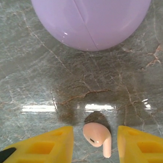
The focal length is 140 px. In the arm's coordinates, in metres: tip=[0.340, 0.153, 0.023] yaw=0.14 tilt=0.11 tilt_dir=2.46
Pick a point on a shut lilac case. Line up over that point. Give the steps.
Shut lilac case: pixel (89, 16)
Spot straight below the gripper: (95, 132)
Gap right in the image ≈ -0.001 m
Gap up in the image ≈ 0.069 m
Image right, in the arm's axes = (cos(yaw), sin(yaw)) = (cos(0.14), sin(0.14)) = (0.990, 0.140)
Image up, in the arm's axes = (-sin(yaw), cos(yaw)) = (-0.140, 0.990)
Move = gap right × image right + gap up × image up = -0.001 × (0.990, 0.140) + 0.069 × (-0.140, 0.990) = (-0.011, 0.068) m
Target = tip + move = (0.340, 0.153) + (-0.011, 0.068) = (0.329, 0.221) m
Length of the move = √((-0.011)² + 0.068²) = 0.069 m
Already lined up (within 0.02 m)? 0.069 ≥ 0.02, so no
